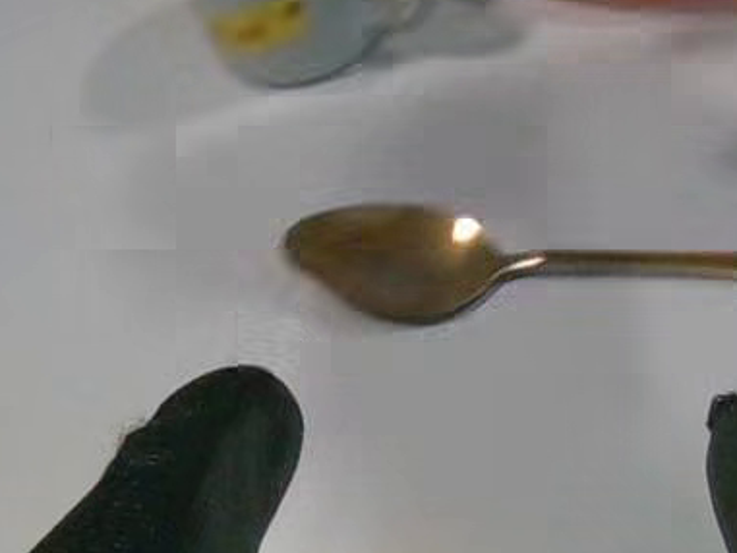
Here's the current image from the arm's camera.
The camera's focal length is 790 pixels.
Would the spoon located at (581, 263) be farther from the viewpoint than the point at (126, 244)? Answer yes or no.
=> No.
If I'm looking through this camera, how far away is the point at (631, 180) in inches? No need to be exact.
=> 9
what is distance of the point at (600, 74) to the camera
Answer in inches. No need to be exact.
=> 11
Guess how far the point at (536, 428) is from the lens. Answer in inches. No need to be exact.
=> 8
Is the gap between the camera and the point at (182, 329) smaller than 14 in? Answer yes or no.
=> Yes.
